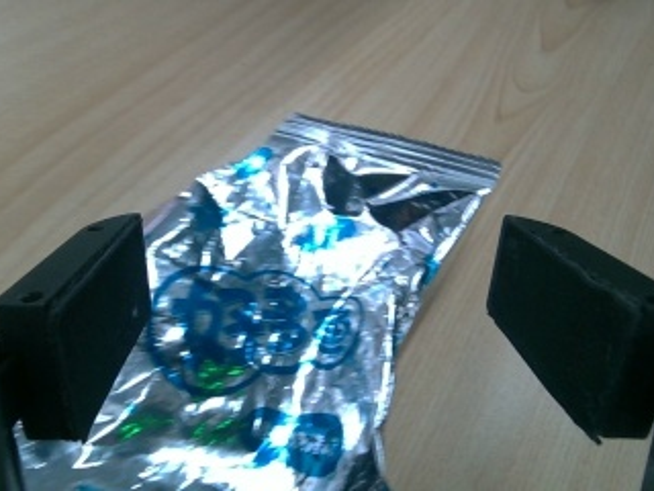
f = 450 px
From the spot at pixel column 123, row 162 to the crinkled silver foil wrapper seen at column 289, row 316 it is 83 millimeters.
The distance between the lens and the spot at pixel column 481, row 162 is 197 millimeters.
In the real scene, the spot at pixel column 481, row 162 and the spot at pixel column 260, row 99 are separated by 99 millimeters, point to point.
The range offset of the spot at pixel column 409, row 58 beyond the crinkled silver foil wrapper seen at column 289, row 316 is 81 millimeters.
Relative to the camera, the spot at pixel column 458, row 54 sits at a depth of 234 millimeters.
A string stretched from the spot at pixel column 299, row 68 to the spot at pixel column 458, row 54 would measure 89 millimeters.
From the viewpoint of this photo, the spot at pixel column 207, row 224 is 151 millimeters away.
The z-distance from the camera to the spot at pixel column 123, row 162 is 157 millimeters.
